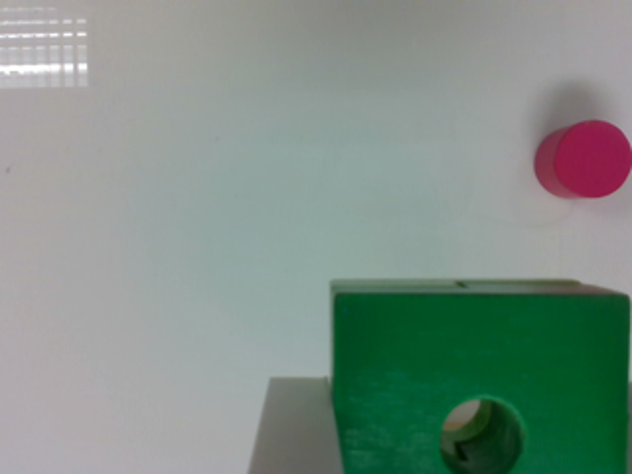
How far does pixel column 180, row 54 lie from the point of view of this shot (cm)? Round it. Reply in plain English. 29cm, roughly.
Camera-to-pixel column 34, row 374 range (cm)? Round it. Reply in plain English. Somewhere near 30cm.
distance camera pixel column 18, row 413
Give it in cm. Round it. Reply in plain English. Looks like 30cm.
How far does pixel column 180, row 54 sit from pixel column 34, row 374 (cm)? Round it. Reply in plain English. Straight line: 17cm.
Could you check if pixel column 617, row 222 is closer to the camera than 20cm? no
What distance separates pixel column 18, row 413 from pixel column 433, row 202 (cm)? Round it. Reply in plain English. Approximately 23cm.
